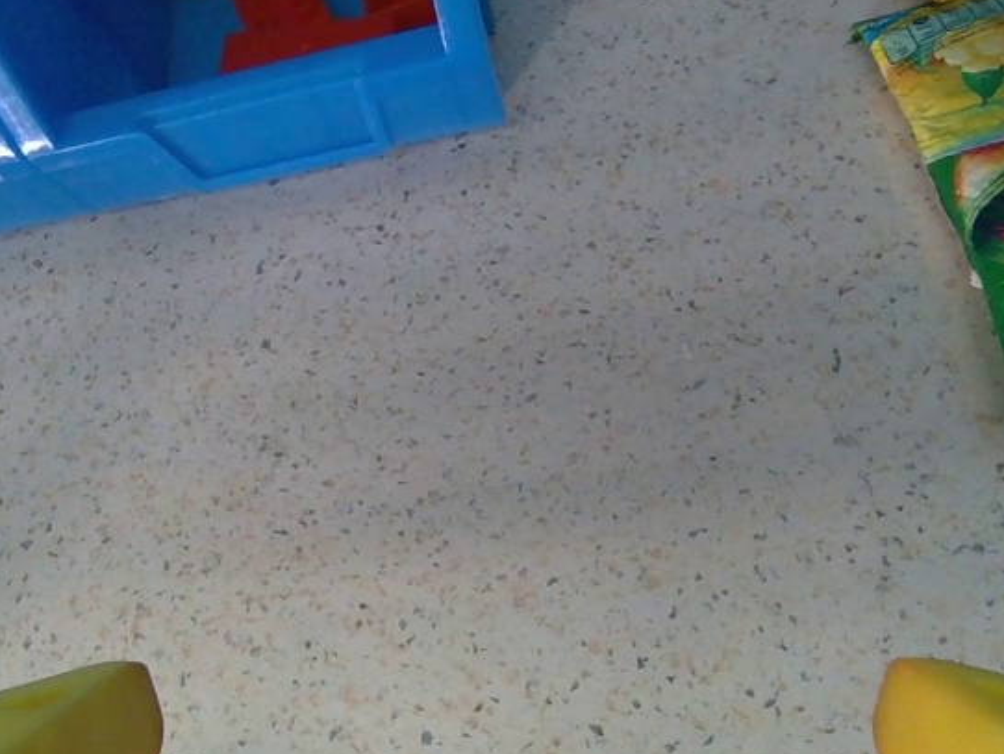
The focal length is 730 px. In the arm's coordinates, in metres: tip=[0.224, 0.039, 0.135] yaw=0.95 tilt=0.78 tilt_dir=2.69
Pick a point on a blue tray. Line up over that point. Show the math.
Blue tray: pixel (87, 97)
Going straight down, the gripper lands at: (586, 677)
Offset right in the image ≈ -0.158 m
Offset up in the image ≈ 0.188 m
Image right, in the arm's axes = (cos(yaw), sin(yaw)) = (cos(0.95), sin(0.95)) = (0.582, 0.813)
Image up, in the arm's axes = (-sin(yaw), cos(yaw)) = (-0.813, 0.582)
Move = offset right × image right + offset up × image up = -0.158 × (0.582, 0.813) + 0.188 × (-0.813, 0.582) = (-0.245, -0.019) m
Target = tip + move = (0.224, 0.039) + (-0.245, -0.019) = (-0.021, 0.020) m
Length of the move = √((-0.245)² + (-0.019)²) = 0.246 m
Already lined up (within 0.02 m)? 0.246 ≥ 0.02, so no
